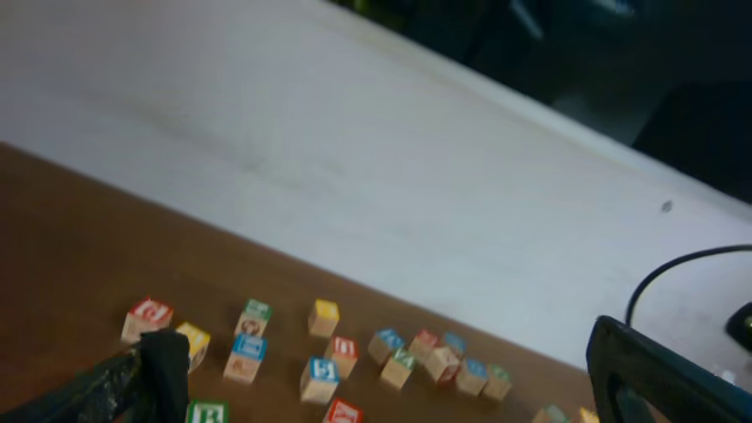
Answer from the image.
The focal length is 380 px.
Suppose the picture is reflected across a vertical line. Would the block at x=249, y=347 then sit to the right or left of the blue-faced cube at x=388, y=342? -> right
If the blue-faced cube at x=388, y=342 got shoved toward the block at x=249, y=347, would it move to the right from the camera's view? -> no
